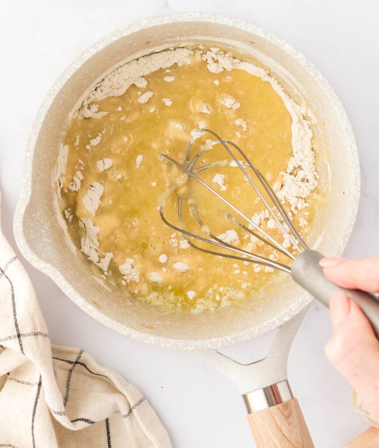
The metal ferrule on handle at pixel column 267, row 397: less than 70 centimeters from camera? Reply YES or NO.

YES

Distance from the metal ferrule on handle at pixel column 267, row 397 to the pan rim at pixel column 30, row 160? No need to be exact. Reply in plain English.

Approximately 18 centimeters.

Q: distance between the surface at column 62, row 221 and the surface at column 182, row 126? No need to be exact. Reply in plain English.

I'd say 9 centimeters.

